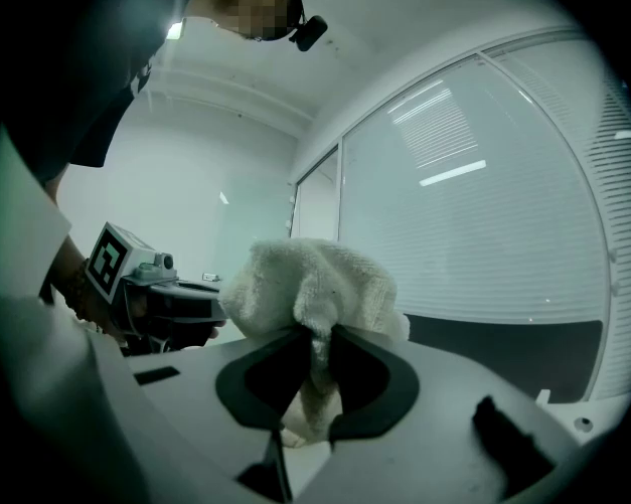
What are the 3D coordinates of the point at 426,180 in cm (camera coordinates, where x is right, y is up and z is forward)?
(49.7, 32.3, 55.4)

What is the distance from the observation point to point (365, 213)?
0.85 metres

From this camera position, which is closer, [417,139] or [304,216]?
[417,139]

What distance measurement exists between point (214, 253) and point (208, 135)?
1.72 m

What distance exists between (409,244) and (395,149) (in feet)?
1.88

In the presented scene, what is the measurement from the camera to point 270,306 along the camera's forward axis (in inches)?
4.09

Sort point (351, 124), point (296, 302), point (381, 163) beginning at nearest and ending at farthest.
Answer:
point (296, 302), point (381, 163), point (351, 124)

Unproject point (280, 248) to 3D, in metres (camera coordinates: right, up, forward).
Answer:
(-0.024, 0.002, 0.104)

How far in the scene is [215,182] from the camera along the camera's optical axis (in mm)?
1650

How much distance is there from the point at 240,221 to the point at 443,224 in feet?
6.36

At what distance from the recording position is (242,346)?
65mm

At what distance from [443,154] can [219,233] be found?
2078mm

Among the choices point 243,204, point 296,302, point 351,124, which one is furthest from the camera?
point 243,204

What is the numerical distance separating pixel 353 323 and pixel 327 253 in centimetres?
5.7

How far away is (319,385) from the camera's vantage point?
0.10 m

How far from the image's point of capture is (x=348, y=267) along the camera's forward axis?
10.9cm

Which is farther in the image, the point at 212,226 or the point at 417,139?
the point at 212,226

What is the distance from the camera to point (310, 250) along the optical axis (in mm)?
106

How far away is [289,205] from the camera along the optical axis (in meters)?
2.06

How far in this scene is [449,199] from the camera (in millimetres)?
465

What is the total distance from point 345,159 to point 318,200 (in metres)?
0.64

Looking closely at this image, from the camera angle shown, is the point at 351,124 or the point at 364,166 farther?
the point at 351,124

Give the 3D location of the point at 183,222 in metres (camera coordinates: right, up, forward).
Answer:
(-1.553, 0.343, 1.455)
